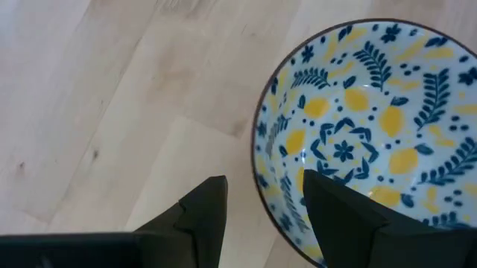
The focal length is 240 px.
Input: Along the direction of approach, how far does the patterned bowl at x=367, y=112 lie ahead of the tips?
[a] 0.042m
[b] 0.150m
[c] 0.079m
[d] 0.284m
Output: a
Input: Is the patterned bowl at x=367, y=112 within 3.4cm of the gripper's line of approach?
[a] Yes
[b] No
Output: b
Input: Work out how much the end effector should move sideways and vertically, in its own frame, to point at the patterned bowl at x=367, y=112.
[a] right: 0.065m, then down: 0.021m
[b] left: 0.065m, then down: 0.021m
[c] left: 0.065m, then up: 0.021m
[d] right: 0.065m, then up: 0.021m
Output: d
